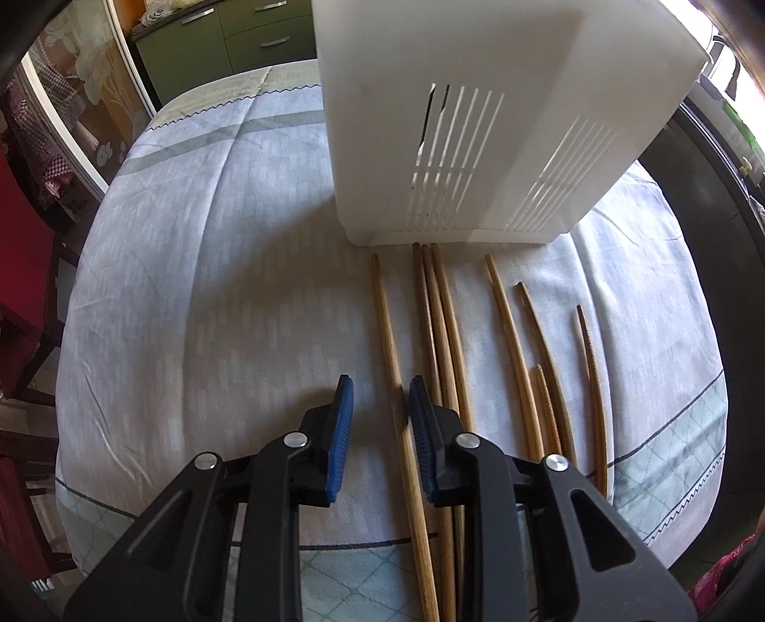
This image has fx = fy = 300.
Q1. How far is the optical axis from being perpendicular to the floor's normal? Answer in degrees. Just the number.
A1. 70

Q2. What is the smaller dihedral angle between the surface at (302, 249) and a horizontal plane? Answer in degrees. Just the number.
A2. 0

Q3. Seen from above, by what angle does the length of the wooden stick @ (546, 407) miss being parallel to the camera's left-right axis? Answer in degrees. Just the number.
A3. 77

